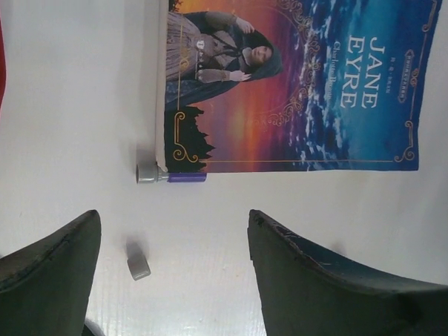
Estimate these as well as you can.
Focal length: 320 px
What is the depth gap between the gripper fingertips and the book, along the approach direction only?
Approx. 11.4 cm.
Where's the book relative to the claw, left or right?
Hmm, right.
